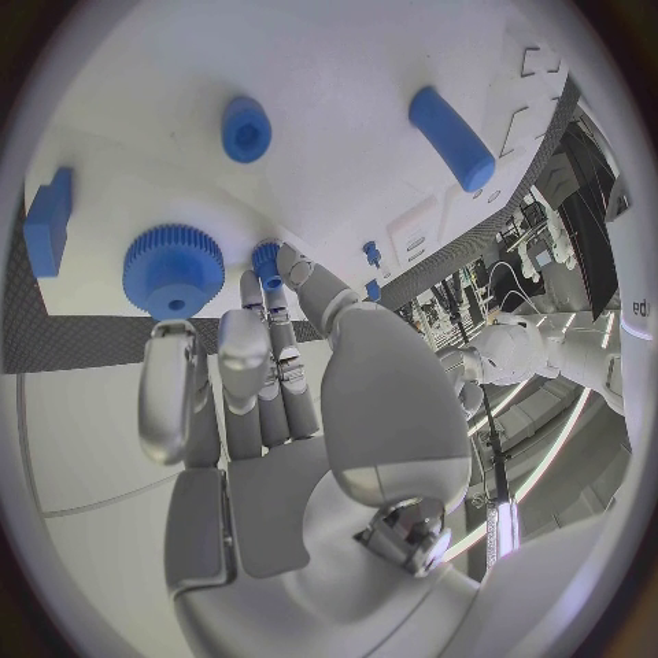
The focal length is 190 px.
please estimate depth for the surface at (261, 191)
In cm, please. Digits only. 7.8
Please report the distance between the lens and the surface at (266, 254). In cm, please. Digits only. 11.0
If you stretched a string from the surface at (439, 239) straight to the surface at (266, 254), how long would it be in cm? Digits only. 22.6
